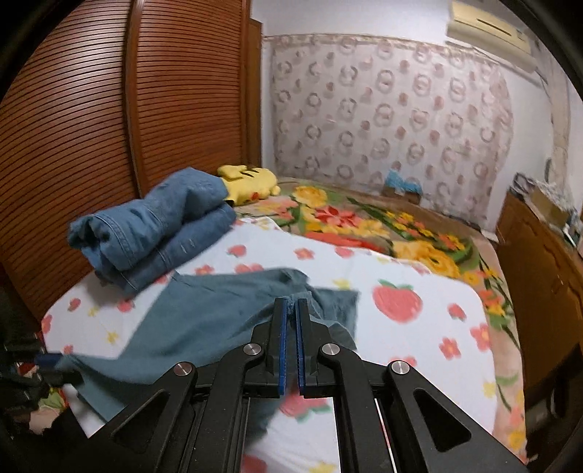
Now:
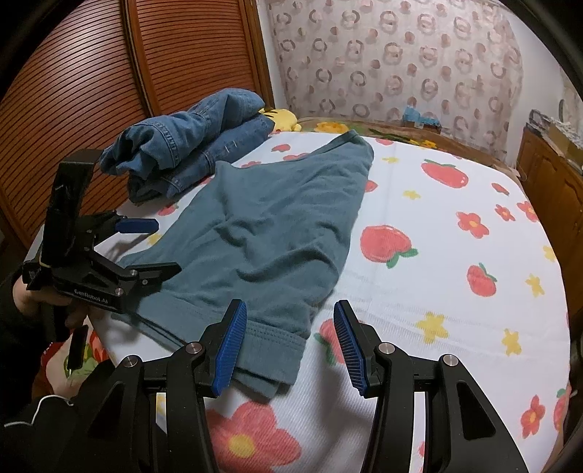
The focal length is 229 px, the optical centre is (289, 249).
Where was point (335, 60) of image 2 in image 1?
[326, 117]
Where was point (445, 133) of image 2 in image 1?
[425, 199]
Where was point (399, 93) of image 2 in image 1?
[384, 156]
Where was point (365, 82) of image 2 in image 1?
[353, 142]
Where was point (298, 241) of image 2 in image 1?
hidden
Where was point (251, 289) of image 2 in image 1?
hidden
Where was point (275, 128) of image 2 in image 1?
[253, 191]
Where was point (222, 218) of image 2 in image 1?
[168, 344]
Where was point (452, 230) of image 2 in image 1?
hidden
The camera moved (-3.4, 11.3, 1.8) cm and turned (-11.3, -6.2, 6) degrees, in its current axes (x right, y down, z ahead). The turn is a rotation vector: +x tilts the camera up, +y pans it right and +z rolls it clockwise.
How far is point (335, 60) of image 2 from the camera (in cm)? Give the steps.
In image 1: (326, 117)
Lens distortion: too large to triangulate
Estimated depth ≈ 142.9 cm
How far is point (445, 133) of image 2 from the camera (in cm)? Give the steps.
In image 1: (425, 199)
Lens distortion: too large to triangulate
Estimated depth ≈ 139.3 cm
